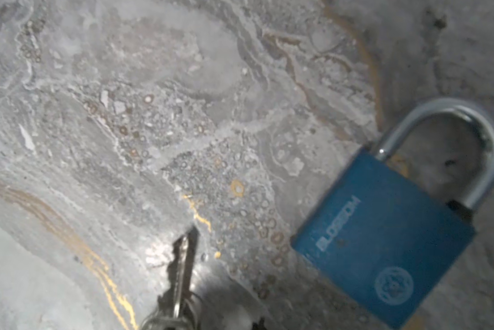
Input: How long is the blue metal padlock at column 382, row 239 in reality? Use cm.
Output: I'd say 6.4 cm.
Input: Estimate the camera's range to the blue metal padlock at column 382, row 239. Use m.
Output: 0.084 m.
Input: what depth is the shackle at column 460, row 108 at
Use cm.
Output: The camera is 8.9 cm from the shackle at column 460, row 108.
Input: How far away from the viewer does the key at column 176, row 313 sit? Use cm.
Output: Around 10.8 cm.
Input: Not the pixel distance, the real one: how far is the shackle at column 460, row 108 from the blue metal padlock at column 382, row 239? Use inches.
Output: Around 1.7 in, point to point.
